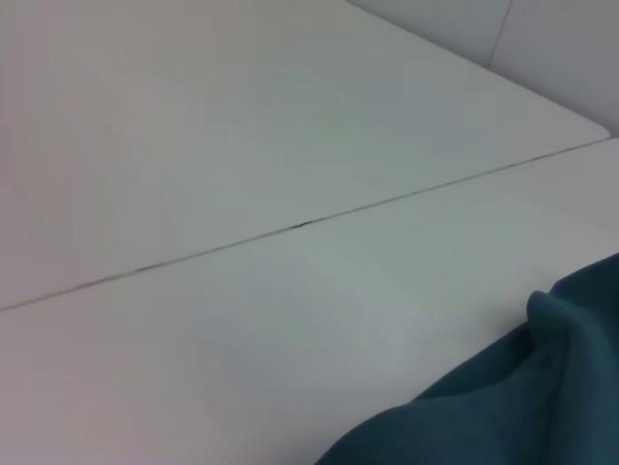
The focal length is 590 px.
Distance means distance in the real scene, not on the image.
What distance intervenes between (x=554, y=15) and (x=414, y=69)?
17.4 cm

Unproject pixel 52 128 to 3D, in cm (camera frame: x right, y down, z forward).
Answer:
(-18.0, -7.8, 42.8)

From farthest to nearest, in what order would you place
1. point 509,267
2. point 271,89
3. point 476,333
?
point 271,89 > point 509,267 > point 476,333

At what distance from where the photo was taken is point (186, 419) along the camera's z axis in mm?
246

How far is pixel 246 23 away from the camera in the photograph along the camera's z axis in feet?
2.404

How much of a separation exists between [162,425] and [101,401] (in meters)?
0.028

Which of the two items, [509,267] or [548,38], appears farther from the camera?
[548,38]

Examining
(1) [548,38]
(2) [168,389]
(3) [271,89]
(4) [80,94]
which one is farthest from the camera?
(1) [548,38]

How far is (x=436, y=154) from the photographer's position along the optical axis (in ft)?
1.712

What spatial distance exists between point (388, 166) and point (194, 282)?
225 mm

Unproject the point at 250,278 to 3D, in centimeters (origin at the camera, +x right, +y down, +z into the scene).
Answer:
(-2.9, 2.3, 33.0)

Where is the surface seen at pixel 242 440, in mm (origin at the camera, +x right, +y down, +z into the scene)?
(-25, 83, 243)

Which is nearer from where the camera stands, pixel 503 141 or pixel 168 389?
pixel 168 389

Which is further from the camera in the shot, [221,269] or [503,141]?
[503,141]

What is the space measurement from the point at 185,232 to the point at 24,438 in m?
0.155

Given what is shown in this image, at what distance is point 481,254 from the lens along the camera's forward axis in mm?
399

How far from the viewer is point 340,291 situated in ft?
1.104

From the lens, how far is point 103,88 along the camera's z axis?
1.640 ft

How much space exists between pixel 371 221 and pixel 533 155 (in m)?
0.242

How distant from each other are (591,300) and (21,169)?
0.348 metres

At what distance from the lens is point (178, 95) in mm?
519

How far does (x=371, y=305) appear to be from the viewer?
331mm

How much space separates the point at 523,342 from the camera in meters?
0.299
